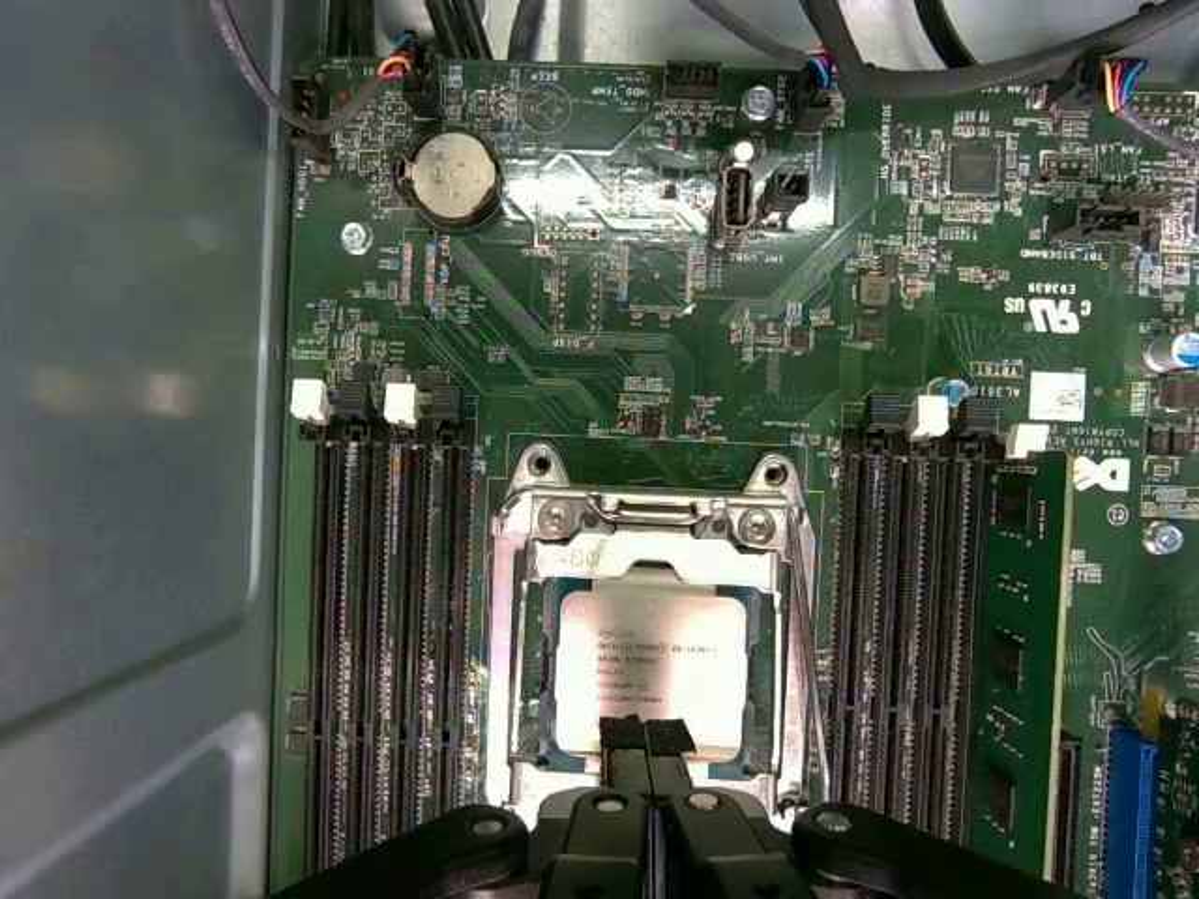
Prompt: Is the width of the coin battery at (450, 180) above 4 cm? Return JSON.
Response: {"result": false}

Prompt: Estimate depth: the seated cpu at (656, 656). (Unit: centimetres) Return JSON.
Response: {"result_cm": 16.9}

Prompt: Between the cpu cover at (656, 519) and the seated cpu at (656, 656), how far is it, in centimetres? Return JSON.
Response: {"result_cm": 3.1}

